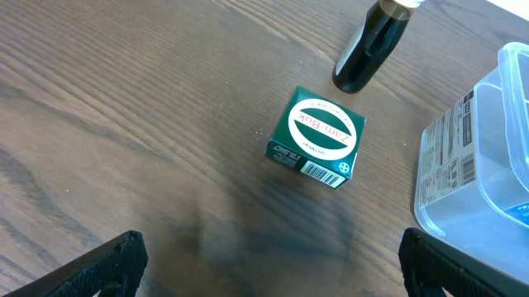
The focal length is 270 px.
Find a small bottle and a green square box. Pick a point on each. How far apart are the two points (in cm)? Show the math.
Small bottle: at (375, 38), depth ≈ 21.6 cm
Green square box: at (315, 141), depth ≈ 20.0 cm
Gap in the image plane ≈ 9.9 cm
Depth gap = 21.6 - 20.0 = 1.6 cm
Straight-line distance = √(gap in the image plane² + depth gap²) = √(9.9² + 1.6²) = 10.0 cm
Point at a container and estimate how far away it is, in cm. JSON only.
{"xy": [471, 209], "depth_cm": 16.5}
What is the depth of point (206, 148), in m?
0.21
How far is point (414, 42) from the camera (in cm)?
34.2
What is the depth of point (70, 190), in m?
0.17
